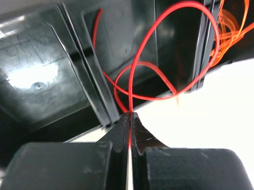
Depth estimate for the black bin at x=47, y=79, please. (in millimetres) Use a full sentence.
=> The range from the camera to the black bin at x=47, y=79 is 188 mm.
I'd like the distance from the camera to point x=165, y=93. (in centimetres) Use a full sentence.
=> Point x=165, y=93 has a depth from the camera of 23.9 cm.
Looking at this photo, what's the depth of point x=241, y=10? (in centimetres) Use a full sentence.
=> Point x=241, y=10 has a depth from the camera of 21.6 cm.
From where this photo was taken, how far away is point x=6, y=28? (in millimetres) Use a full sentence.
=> The estimated depth of point x=6, y=28 from the camera is 84 mm.
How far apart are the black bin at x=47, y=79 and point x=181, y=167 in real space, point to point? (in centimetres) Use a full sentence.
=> The 3D distance between the black bin at x=47, y=79 and point x=181, y=167 comes to 19.5 cm.
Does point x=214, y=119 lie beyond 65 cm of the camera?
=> Nope.
